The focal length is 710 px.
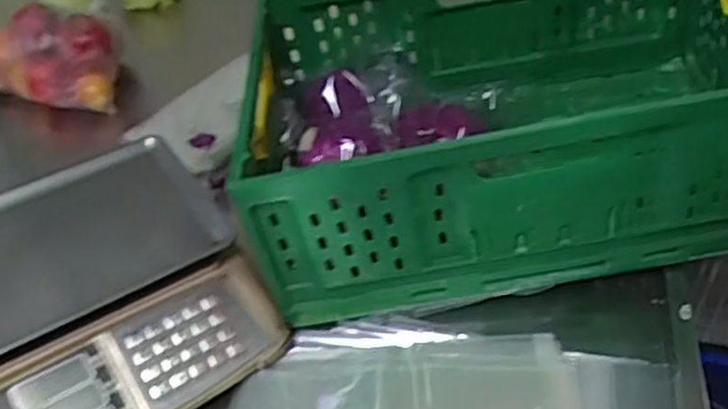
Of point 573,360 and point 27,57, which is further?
point 27,57

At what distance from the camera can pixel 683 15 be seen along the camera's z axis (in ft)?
3.28

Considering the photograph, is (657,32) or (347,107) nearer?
(347,107)

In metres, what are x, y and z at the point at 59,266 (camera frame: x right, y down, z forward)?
(-0.352, 0.073, 0.850)

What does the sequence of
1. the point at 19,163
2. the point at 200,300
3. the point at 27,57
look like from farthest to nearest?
the point at 19,163
the point at 27,57
the point at 200,300

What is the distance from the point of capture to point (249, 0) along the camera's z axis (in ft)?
4.34

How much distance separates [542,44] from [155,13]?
0.78 metres

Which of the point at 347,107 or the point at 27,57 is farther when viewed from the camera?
the point at 27,57

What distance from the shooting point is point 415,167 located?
26.53 inches

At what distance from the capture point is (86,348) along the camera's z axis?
2.366 ft

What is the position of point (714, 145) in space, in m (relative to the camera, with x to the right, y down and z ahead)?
(0.339, -0.057, 0.672)

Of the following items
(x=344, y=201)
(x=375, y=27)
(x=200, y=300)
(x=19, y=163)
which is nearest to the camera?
(x=344, y=201)

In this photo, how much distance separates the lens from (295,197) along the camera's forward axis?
0.69m

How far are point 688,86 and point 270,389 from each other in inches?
29.45

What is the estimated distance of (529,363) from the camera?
73.6cm

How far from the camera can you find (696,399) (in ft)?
2.23

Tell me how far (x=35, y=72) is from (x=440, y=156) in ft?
2.42

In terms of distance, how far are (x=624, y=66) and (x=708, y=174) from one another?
419 millimetres

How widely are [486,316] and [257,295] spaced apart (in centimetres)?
26.2

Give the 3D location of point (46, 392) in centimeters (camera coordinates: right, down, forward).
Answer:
(-30.5, 18.3, 70.2)

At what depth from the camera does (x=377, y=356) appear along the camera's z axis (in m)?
0.76

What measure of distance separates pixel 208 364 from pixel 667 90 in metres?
0.76

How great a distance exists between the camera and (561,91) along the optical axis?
3.561ft
